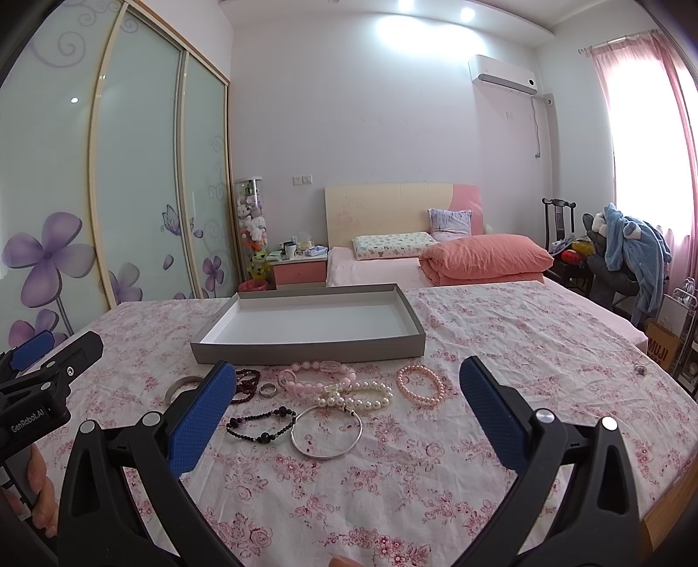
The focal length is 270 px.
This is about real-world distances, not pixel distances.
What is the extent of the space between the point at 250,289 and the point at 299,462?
207.1 cm

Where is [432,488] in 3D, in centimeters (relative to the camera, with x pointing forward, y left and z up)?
(15.7, -6.5, -16.0)

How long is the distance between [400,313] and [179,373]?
369 mm

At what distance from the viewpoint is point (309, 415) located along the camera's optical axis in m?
0.25

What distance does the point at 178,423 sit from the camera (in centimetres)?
6.1

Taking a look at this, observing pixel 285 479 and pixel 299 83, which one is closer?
pixel 285 479

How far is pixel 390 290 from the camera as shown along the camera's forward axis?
0.52 m

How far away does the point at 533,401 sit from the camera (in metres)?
0.22

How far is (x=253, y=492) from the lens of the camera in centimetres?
15.8

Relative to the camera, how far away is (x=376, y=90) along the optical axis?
202.3cm

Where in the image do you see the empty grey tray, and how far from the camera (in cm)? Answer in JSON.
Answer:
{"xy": [306, 349], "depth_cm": 32.5}

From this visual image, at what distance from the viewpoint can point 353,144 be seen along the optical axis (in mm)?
2186

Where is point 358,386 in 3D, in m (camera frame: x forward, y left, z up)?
(0.282, -0.011, -0.114)

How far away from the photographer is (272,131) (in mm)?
2109

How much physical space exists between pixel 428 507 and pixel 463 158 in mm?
2721

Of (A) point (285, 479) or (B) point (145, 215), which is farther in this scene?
(B) point (145, 215)

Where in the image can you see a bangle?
(327, 432)

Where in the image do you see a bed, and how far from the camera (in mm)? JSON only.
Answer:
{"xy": [393, 262], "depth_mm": 1869}

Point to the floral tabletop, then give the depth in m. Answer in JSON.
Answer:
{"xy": [502, 349], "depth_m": 0.326}

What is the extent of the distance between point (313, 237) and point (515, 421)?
244.1 centimetres

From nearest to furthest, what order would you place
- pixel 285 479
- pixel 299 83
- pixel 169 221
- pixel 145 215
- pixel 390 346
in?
pixel 285 479
pixel 390 346
pixel 145 215
pixel 169 221
pixel 299 83
